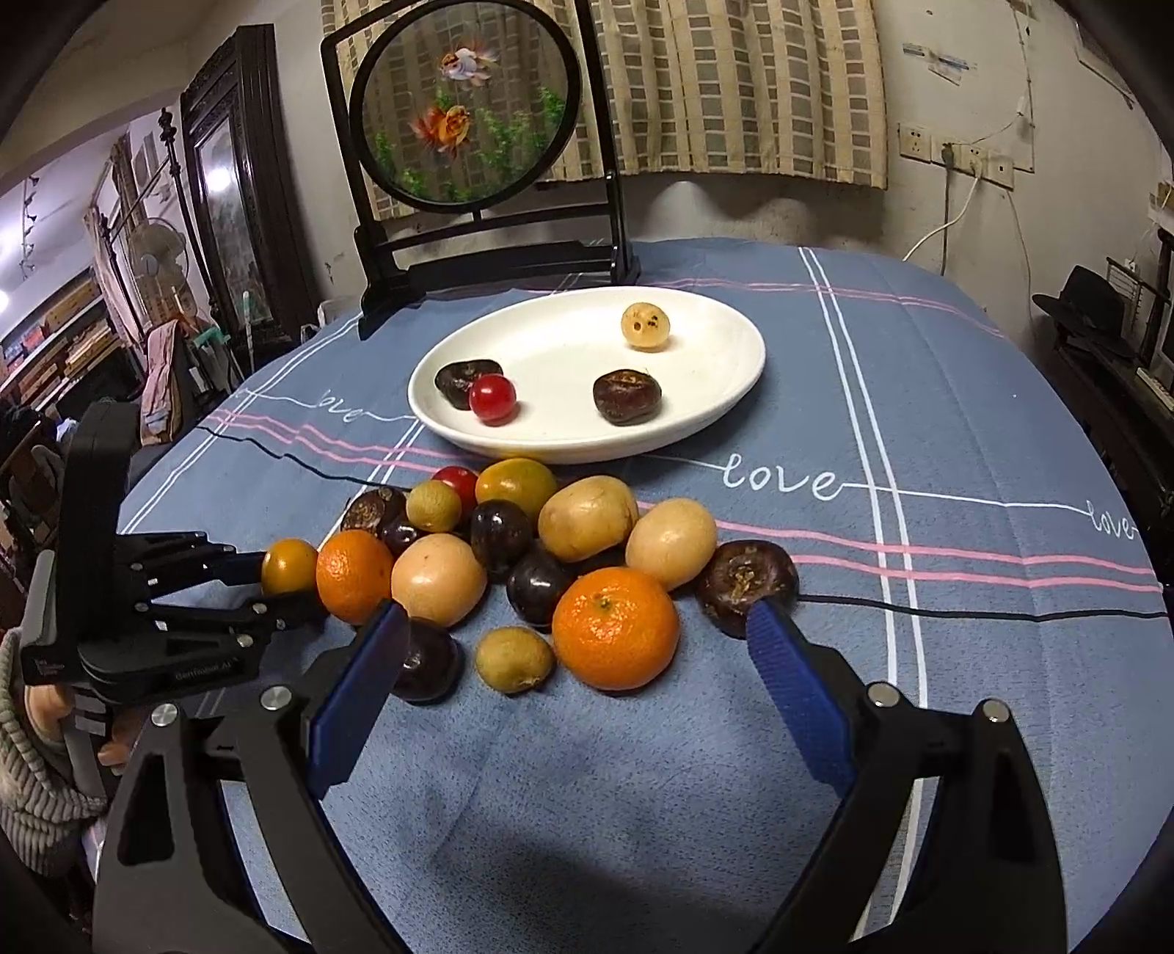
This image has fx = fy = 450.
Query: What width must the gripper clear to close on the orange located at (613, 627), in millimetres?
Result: Just about 44 millimetres.
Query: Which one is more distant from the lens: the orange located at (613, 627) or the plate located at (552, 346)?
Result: The plate is further away.
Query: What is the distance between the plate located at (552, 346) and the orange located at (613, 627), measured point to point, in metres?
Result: Roughly 0.29 metres.
